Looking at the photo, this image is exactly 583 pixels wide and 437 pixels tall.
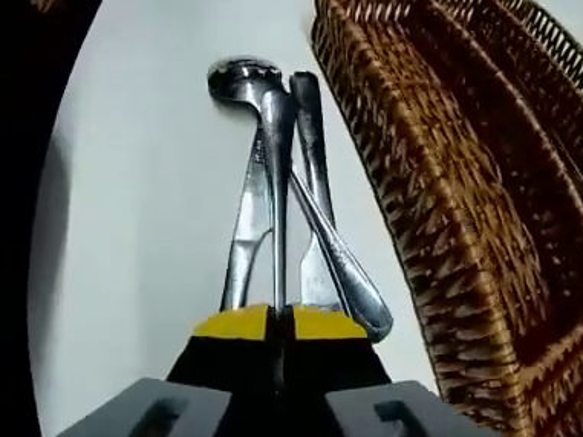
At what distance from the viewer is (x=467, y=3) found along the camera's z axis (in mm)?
211

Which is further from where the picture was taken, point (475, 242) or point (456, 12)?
point (456, 12)

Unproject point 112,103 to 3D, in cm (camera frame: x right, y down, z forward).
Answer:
(-12.1, -7.4, 18.3)

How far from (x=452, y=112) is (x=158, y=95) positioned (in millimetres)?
196

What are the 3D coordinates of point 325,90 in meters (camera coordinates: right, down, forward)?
(0.022, -0.081, 0.195)

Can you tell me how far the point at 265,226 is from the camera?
153mm

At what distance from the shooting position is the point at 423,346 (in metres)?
0.136

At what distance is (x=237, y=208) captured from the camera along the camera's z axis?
15.5 centimetres

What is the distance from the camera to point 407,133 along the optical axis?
126 millimetres

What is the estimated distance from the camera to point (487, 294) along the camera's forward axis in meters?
0.096

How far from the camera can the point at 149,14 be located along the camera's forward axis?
0.230m

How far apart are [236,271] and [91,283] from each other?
2.85 inches

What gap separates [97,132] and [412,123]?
0.593 feet

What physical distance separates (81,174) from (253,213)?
10.5 cm

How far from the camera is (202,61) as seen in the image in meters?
0.202

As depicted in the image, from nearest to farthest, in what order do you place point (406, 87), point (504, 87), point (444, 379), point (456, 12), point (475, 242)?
point (475, 242), point (444, 379), point (504, 87), point (406, 87), point (456, 12)
